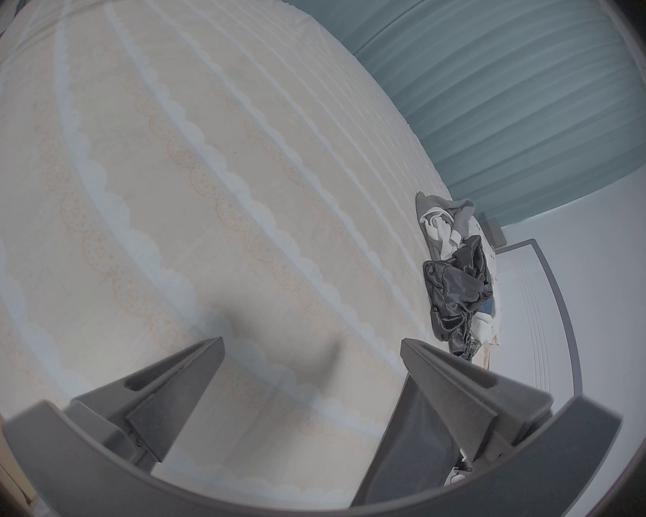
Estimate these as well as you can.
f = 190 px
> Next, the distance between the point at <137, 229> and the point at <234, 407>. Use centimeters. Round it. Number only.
11
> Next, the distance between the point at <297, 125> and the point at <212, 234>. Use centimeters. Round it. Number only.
17
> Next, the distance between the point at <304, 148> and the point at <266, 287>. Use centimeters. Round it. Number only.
16
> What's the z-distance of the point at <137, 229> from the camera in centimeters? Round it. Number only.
8
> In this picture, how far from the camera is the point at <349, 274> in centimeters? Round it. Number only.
19
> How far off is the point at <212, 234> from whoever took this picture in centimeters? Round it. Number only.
11
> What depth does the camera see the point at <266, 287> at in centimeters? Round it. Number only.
13
